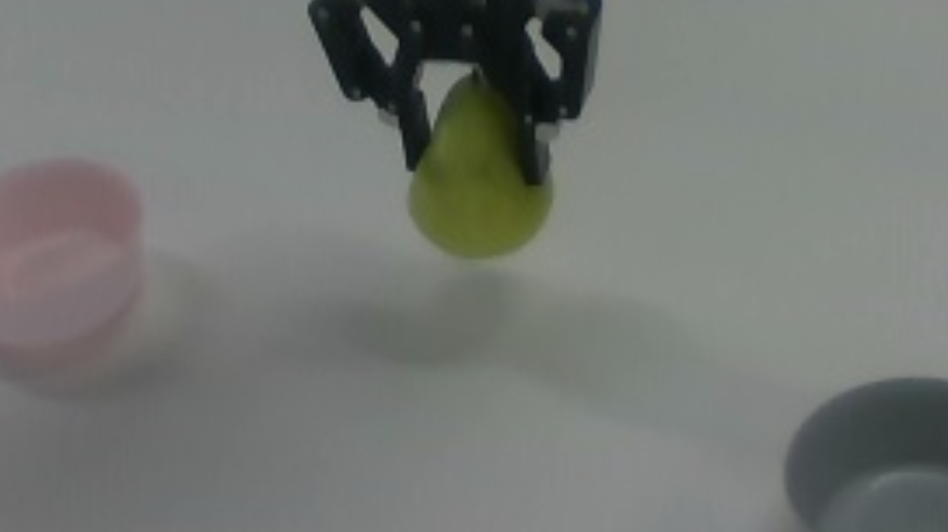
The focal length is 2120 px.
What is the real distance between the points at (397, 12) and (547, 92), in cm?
8.1
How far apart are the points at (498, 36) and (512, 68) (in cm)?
1.8
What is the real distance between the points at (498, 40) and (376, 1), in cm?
6.1
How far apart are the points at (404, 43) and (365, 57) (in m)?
0.051
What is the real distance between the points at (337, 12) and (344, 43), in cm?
1.7
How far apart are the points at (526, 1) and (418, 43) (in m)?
0.057
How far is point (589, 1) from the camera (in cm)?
97.8
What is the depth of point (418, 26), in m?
0.987
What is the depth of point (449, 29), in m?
0.993
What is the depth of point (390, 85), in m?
1.025
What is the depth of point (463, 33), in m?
0.981
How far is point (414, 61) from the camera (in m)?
1.004
